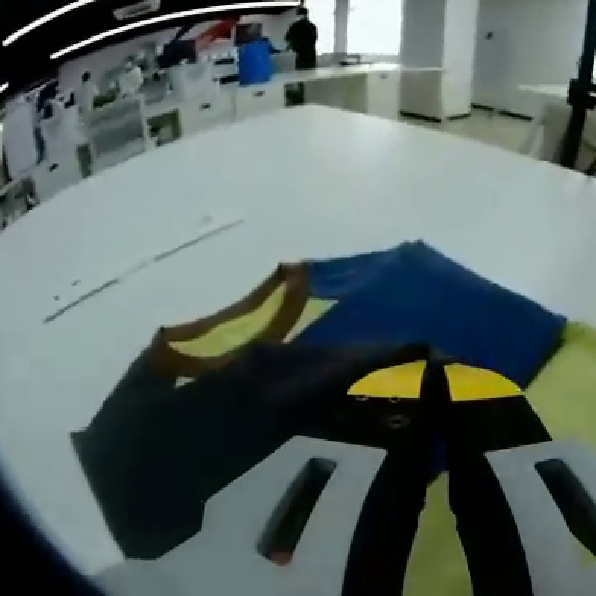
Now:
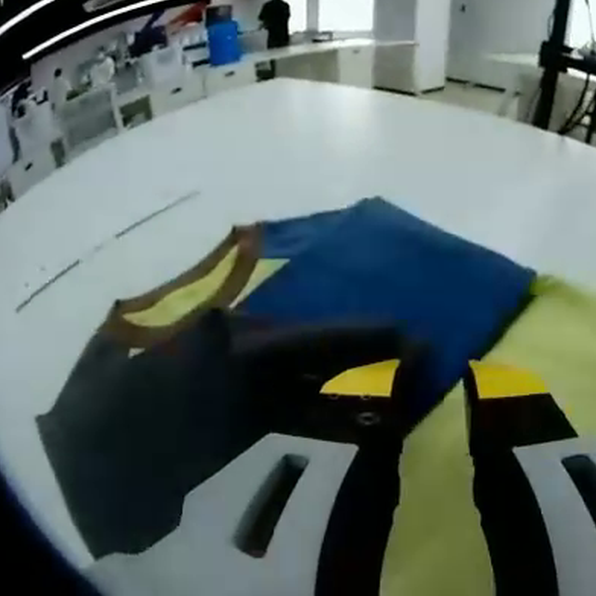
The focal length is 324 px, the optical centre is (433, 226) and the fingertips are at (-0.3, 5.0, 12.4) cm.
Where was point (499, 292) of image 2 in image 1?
[531, 336]
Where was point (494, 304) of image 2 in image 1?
[527, 348]
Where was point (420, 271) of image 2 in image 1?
[458, 313]
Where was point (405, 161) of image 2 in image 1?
[440, 203]
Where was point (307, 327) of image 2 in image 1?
[353, 358]
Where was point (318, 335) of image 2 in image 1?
[361, 362]
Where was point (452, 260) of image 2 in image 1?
[489, 305]
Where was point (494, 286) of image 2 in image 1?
[527, 331]
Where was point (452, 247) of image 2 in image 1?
[489, 293]
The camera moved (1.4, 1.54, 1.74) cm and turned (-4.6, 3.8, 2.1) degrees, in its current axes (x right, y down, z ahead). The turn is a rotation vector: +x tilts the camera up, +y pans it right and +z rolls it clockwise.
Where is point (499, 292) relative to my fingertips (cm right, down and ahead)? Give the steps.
Same point in image 1: (531, 336)
Lens distortion: too large to triangulate
Depth by eye ≈ 18.0 cm
Right of the camera ≈ 3.8 cm
Down from the camera ≈ 3.8 cm
From the fingertips = (right, down, depth) - fingertips = (3.8, 3.8, 18.0) - (-0.3, 5.0, 12.4) = (4.1, -1.2, 5.6) cm
Between the fingers? no
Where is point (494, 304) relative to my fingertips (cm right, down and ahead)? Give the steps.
Same point in image 1: (527, 348)
Lens distortion: too large to triangulate
Depth by eye ≈ 17.4 cm
Right of the camera ≈ 3.4 cm
Down from the camera ≈ 4.3 cm
From the fingertips = (right, down, depth) - fingertips = (3.4, 4.3, 17.4) - (-0.3, 5.0, 12.4) = (3.7, -0.7, 5.0) cm
Between the fingers? no
